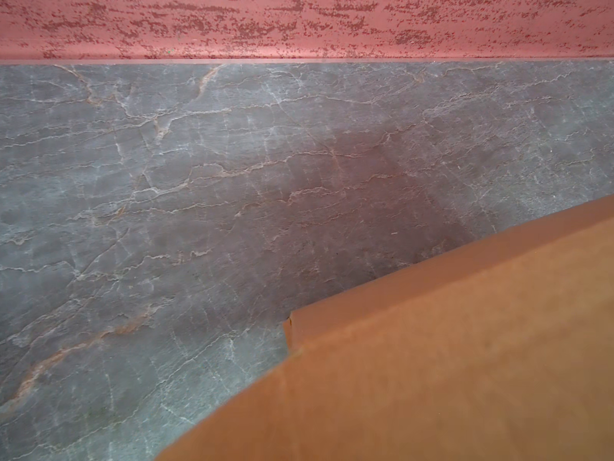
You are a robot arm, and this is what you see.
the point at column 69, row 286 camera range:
19.5 cm
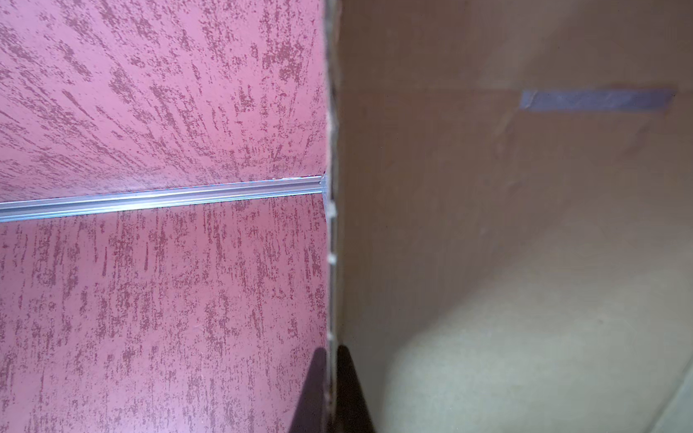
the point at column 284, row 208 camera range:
76.1 cm
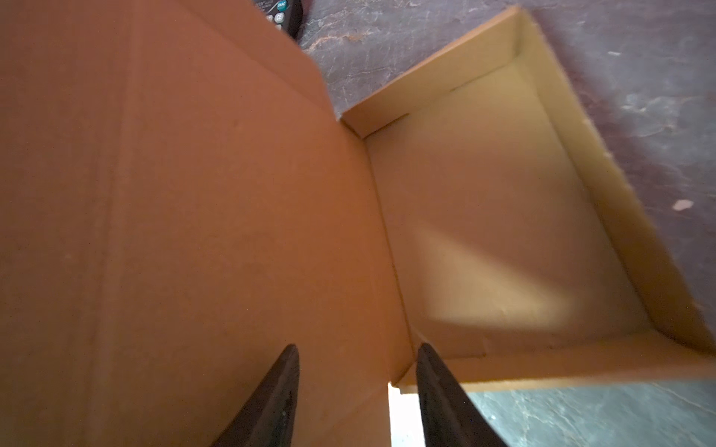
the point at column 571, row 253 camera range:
15.9 cm
